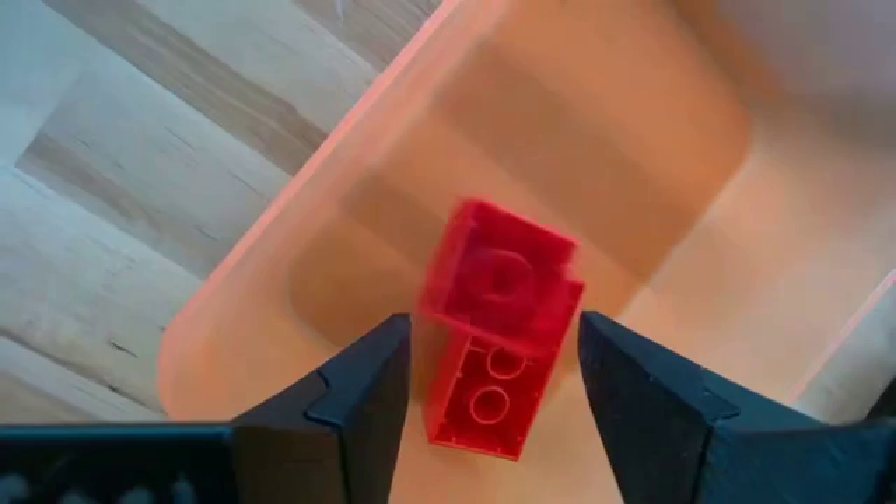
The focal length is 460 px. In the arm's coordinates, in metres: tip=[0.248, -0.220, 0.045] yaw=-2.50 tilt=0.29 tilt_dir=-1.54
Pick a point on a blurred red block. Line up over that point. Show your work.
Blurred red block: at (500, 280)
Where the gripper would land: (482, 310)
Error right in the image ≈ 0.005 m
Error up in the image ≈ 0.007 m
Image right, in the arm's axes = (cos(yaw), sin(yaw)) = (cos(-2.50), sin(-2.50)) = (-0.801, -0.598)
Image up, in the arm's axes = (-sin(yaw), cos(yaw)) = (0.598, -0.801)
Move = error right × image right + error up × image up = 0.005 × (-0.801, -0.598) + 0.007 × (0.598, -0.801) = (0.000, -0.009) m
New position = tip + move = (0.248, -0.220) + (0.000, -0.009) = (0.248, -0.229) m
Distance to move = √(0.000² + (-0.009)²) = 0.009 m
Lined up before the move (within 0.02 m)? 0.009 < 0.02, so yes
